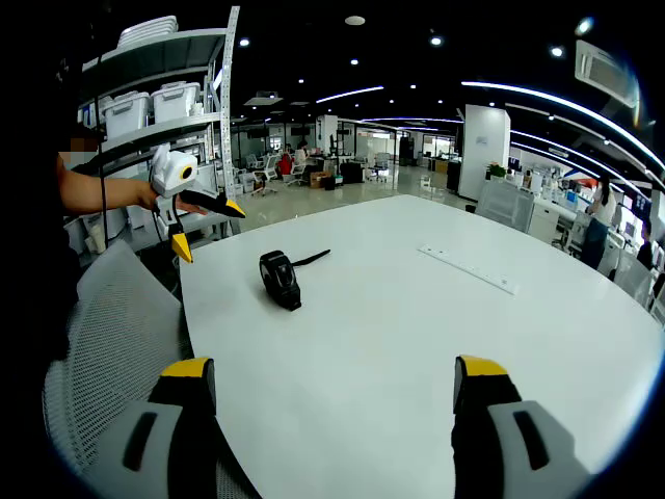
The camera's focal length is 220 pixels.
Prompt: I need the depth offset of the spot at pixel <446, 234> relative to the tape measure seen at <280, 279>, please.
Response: 32.7 cm

